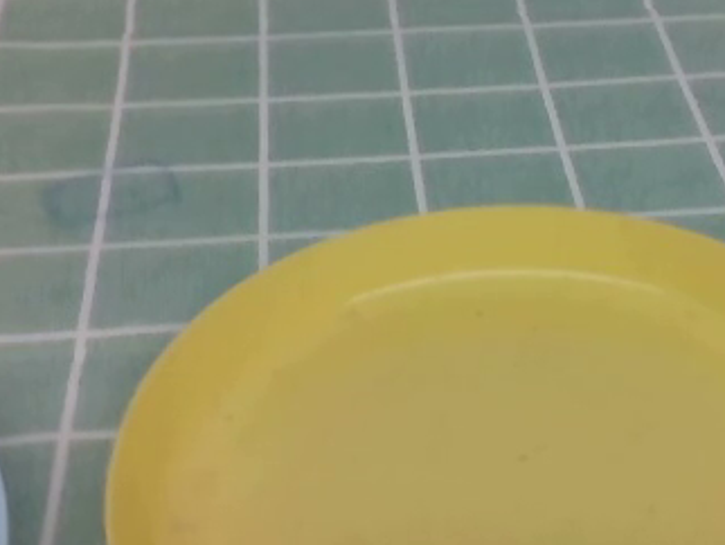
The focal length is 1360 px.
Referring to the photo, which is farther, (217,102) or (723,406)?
(217,102)

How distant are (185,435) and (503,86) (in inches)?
7.11

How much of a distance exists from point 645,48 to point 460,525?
8.67 inches

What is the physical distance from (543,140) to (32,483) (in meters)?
0.19

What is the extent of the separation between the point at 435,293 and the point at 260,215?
2.46 inches

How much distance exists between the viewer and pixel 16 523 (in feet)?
1.05

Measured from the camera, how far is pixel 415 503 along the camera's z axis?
31.7cm

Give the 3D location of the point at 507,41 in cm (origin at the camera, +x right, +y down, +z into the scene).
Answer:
(5.0, -8.0, 47.3)

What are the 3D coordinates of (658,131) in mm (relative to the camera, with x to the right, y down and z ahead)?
(94, -45, 431)

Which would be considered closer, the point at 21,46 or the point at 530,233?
the point at 530,233

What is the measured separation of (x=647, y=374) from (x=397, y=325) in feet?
0.22

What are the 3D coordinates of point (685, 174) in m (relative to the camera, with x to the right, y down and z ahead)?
(0.099, -0.030, 0.414)

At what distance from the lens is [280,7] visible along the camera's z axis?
492 mm

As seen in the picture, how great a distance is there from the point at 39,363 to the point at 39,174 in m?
0.08

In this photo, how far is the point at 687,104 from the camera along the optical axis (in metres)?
0.44

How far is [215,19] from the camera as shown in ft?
1.60

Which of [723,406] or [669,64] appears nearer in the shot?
[723,406]

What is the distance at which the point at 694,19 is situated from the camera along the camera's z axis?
0.48 m

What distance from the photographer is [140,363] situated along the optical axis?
1.173 feet

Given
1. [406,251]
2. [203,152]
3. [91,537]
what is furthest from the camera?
[203,152]

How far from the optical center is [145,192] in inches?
16.23

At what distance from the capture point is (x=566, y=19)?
19.05 inches

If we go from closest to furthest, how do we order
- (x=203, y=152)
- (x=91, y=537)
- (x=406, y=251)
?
(x=91, y=537), (x=406, y=251), (x=203, y=152)
